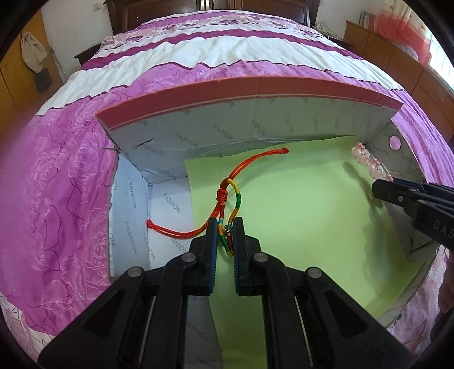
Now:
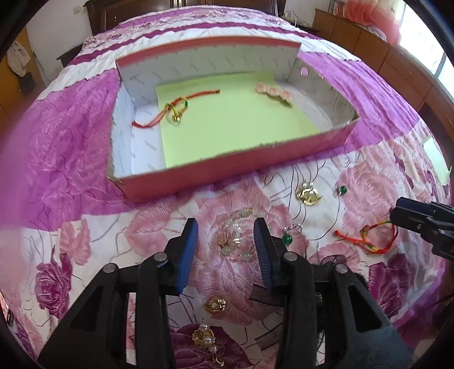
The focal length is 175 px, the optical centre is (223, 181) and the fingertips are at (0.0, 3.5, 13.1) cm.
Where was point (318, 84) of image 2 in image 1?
[408, 167]
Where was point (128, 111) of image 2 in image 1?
[138, 195]
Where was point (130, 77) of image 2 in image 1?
[134, 144]
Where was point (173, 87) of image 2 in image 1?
[214, 161]
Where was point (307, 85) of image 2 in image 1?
[393, 162]
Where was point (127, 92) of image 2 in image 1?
[133, 165]
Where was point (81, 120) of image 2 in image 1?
[70, 190]
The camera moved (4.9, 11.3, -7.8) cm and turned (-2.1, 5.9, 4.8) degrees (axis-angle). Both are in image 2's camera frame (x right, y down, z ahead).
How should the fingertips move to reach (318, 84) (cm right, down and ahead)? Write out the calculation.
In image 1: (408, 167)
Lens distortion: too large to triangulate
Depth ~ 21.1 cm
Right of the camera ~ 14.6 cm
Down from the camera ~ -14.9 cm
From the fingertips = (right, down, depth) - fingertips = (14.6, -14.9, 21.1) - (0.0, 3.5, 13.1) = (14.6, -18.4, 8.0) cm
Would the fingertips close on that exact spot? no
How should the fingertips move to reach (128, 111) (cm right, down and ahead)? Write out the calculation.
In image 1: (138, 195)
Lens distortion: too large to triangulate
Depth ~ 18.9 cm
Right of the camera ~ -12.4 cm
Down from the camera ~ -9.1 cm
From the fingertips = (right, down, depth) - fingertips = (-12.4, -9.1, 18.9) - (0.0, 3.5, 13.1) = (-12.4, -12.6, 5.8) cm
Would the fingertips close on that exact spot? no
